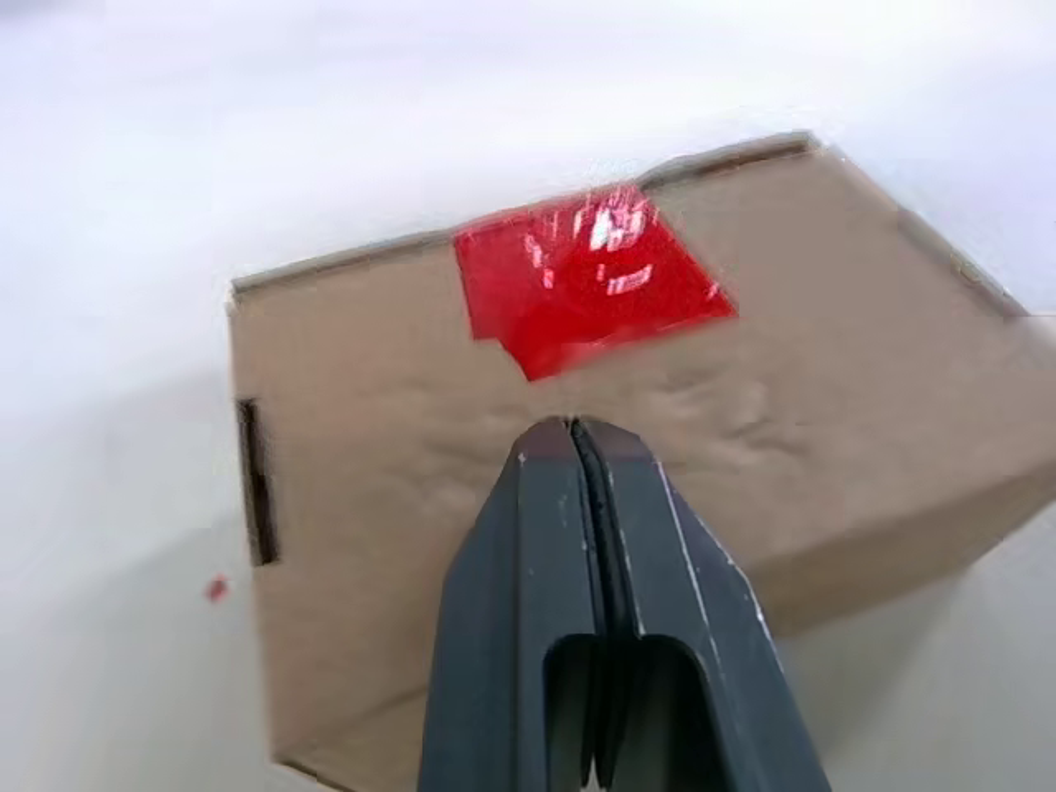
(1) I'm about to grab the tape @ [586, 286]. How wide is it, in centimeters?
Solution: approx. 4.7 centimeters
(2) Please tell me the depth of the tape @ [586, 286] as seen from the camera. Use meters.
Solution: approx. 0.127 meters
